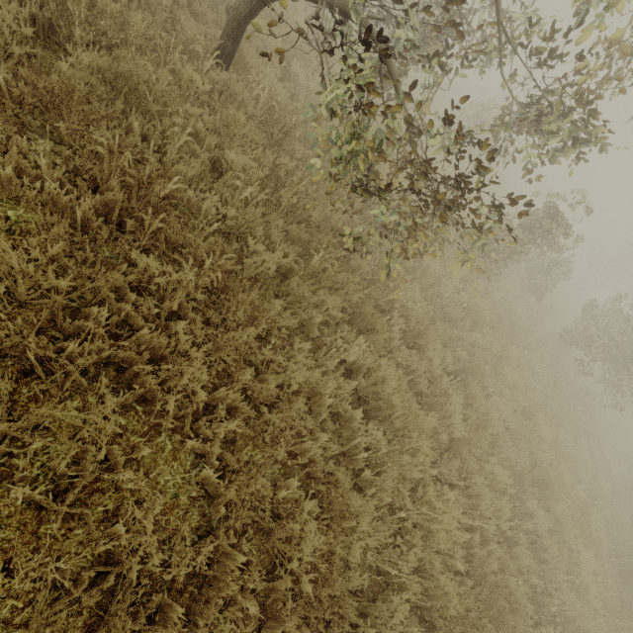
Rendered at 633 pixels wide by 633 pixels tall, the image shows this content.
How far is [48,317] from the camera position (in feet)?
8.31

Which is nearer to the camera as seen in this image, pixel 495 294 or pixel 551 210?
pixel 551 210

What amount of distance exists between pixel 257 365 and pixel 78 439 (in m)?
1.73

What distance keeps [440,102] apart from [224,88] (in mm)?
20110

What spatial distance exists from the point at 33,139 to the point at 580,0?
517cm

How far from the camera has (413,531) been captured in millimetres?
3939

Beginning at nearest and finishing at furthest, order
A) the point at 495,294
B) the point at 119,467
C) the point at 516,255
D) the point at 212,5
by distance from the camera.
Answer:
the point at 119,467
the point at 212,5
the point at 516,255
the point at 495,294

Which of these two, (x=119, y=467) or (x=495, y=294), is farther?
(x=495, y=294)

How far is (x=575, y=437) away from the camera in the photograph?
10047 millimetres

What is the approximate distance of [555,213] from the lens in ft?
26.6

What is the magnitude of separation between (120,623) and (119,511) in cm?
72

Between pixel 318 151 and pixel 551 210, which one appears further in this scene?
pixel 551 210

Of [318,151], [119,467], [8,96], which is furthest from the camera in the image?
[318,151]

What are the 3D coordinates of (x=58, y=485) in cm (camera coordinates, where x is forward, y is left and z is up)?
(218, 178, -116)

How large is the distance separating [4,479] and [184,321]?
156 centimetres

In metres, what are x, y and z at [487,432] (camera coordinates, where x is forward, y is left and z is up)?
(5.28, -2.84, -1.94)

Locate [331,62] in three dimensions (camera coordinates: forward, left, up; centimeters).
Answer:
(912, -44, 731)

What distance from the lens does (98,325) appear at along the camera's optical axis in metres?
2.56

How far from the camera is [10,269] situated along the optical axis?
2.16 m

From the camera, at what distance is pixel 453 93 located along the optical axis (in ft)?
97.6

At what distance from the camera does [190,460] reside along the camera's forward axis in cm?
278

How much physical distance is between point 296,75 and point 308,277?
17.5ft

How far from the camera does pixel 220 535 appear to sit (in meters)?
2.61
